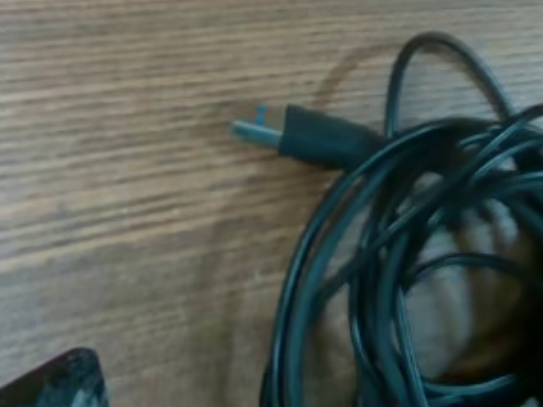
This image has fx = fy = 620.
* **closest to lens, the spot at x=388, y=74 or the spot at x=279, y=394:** spot at x=279, y=394
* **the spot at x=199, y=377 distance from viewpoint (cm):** 16
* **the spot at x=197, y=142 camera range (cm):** 16
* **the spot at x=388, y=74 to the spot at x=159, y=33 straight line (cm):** 7
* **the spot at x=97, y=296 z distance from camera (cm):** 16
